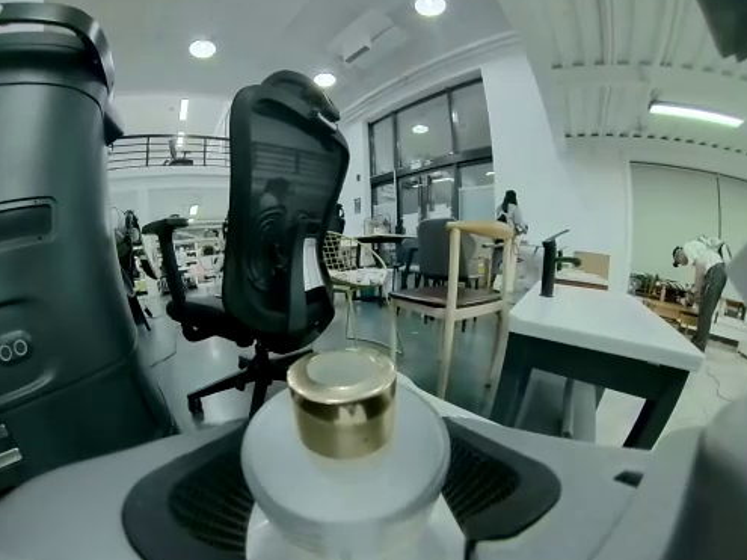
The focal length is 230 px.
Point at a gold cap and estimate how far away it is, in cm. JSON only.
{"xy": [343, 390], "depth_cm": 5.0}
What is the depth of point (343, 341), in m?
1.564
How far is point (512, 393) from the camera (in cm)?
45.6
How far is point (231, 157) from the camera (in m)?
0.416
